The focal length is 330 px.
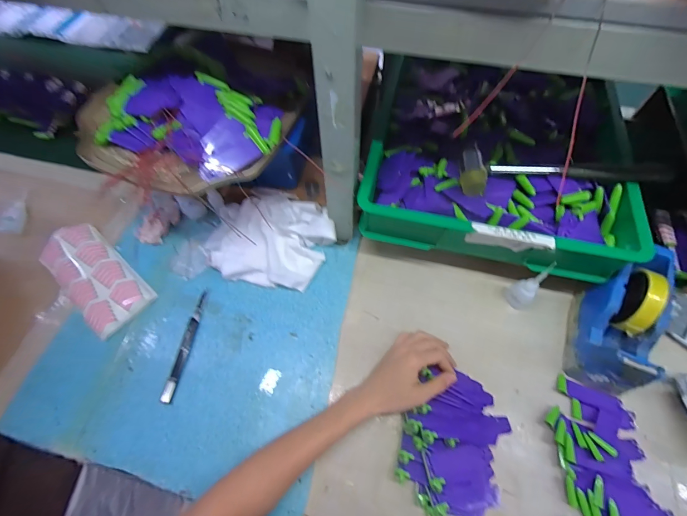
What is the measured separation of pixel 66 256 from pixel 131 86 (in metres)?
0.296

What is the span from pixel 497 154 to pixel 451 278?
0.200 m

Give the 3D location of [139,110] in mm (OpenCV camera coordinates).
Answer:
(-268, -194, 427)

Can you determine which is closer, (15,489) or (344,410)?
(344,410)

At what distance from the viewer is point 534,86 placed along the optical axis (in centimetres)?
54.9

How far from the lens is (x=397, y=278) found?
0.536 metres

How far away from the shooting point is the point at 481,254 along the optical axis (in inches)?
19.09

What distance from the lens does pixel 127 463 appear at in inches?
16.31

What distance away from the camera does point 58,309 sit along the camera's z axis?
51.1 cm

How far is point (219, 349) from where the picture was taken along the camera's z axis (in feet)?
1.597

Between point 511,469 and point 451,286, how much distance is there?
9.93 inches

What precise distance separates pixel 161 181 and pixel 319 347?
308 mm

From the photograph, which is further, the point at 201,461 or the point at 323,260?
the point at 323,260

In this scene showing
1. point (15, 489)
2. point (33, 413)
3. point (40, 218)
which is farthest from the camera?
point (40, 218)

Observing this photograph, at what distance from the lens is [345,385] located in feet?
1.519

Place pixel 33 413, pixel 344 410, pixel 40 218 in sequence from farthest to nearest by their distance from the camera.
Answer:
pixel 40 218, pixel 33 413, pixel 344 410

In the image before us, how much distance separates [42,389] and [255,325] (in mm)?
309

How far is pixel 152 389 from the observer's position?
0.459m

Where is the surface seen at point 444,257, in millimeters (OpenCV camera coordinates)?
(171, 0, 549)

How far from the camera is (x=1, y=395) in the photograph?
47.4cm

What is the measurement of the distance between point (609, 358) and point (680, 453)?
13.9cm

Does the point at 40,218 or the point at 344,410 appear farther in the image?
the point at 40,218

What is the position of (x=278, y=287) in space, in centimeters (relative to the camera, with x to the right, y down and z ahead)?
(-10.7, 4.8, 53.1)
